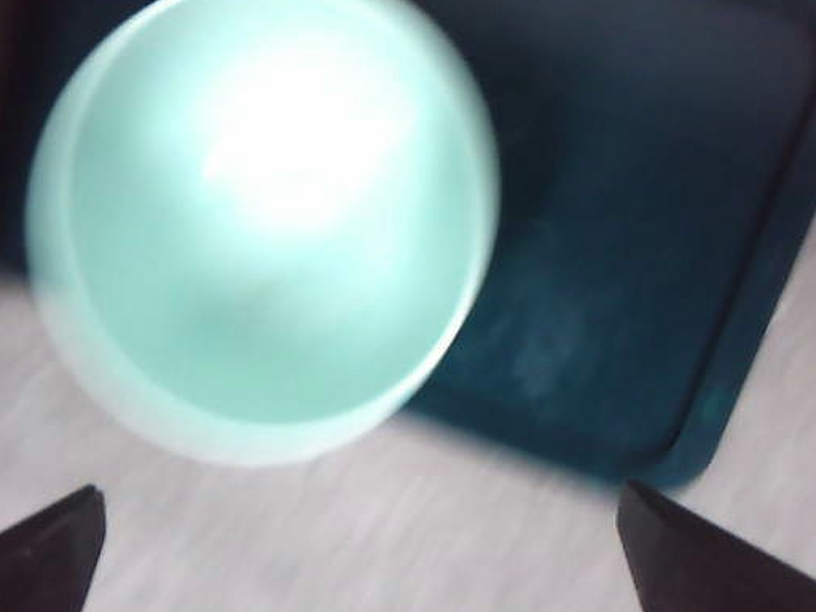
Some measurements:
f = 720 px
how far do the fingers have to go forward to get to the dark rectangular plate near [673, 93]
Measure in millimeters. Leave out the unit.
126
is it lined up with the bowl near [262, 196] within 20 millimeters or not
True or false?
false
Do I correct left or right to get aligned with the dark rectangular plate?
right
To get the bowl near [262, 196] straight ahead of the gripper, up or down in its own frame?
up
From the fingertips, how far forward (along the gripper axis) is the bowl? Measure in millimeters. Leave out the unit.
138
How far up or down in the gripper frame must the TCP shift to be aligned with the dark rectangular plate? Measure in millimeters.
61 up
